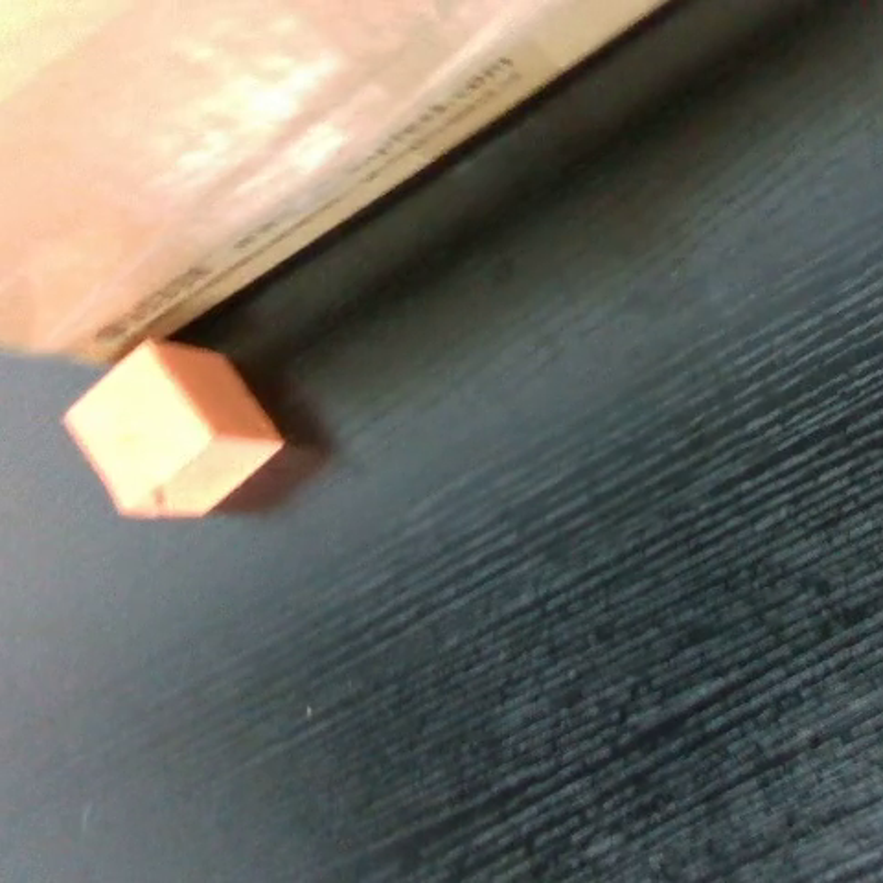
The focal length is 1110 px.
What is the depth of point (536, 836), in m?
0.31
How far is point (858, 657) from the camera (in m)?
0.28
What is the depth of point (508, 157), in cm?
32.2
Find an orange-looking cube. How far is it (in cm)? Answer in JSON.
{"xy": [173, 429], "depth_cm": 30.7}
